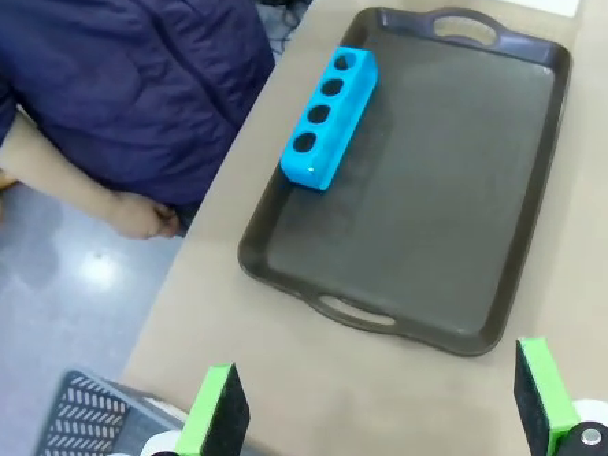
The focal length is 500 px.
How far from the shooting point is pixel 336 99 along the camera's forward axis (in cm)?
53.3

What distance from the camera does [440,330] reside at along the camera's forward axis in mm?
466

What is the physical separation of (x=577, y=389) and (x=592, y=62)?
1.312 ft

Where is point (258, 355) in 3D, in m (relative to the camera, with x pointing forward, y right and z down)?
(0.516, -0.049, 0.135)

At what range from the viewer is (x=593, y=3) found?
0.56 meters

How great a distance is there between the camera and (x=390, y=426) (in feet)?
1.48

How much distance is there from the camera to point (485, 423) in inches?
16.79

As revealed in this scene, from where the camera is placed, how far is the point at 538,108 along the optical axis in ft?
1.72

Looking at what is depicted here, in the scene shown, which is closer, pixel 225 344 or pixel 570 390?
pixel 570 390

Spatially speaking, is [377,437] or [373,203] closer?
[377,437]

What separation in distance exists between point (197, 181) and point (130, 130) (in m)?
0.15

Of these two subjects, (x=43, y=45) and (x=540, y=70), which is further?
(x=540, y=70)

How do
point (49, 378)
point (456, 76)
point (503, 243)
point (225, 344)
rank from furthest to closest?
point (49, 378) → point (456, 76) → point (225, 344) → point (503, 243)

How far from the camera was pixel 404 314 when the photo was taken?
48.5 cm

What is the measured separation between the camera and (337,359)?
491mm

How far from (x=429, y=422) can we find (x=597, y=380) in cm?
17.2

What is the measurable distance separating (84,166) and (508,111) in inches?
22.44

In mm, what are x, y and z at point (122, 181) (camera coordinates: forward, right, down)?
(687, -263, -67)

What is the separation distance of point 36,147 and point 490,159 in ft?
1.83

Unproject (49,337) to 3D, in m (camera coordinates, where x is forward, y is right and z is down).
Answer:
(1.722, -0.984, 0.420)

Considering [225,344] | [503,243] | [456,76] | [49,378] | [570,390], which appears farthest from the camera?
[49,378]

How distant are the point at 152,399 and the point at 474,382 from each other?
0.33 m

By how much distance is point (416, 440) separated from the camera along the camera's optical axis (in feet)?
1.44
